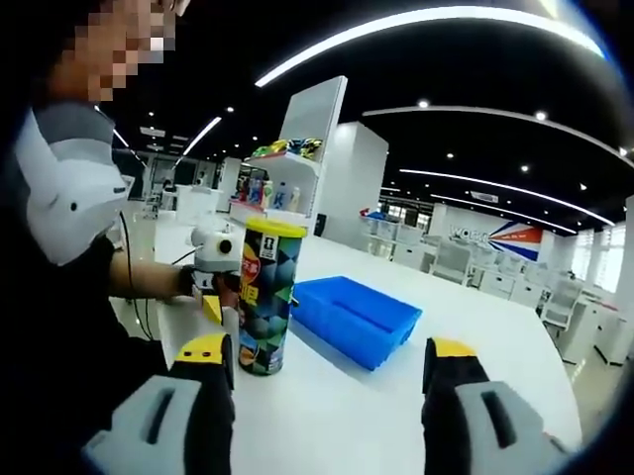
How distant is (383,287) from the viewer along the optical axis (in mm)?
734

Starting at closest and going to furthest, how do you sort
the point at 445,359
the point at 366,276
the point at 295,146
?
1. the point at 445,359
2. the point at 366,276
3. the point at 295,146

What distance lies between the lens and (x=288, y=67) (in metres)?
1.806

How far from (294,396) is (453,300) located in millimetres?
730

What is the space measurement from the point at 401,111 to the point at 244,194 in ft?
8.605

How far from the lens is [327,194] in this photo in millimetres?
3277

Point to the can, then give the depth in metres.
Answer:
[266, 303], 0.204 metres

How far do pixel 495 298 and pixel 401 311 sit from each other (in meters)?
0.795

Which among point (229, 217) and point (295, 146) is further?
point (229, 217)

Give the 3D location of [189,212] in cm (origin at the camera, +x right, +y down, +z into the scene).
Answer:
(-80.0, -15.0, 101.5)

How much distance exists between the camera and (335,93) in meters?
1.349

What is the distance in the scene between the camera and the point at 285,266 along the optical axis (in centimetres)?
20.7

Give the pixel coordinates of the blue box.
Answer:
(355, 317)

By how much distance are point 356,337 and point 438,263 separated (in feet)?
7.639

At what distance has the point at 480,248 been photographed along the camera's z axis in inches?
73.87

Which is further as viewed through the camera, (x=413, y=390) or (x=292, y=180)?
(x=292, y=180)

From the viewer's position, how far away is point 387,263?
1185 mm

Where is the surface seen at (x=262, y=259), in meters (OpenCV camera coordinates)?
(-0.064, 0.021, 0.196)

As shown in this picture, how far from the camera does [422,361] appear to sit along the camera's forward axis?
1.046 feet
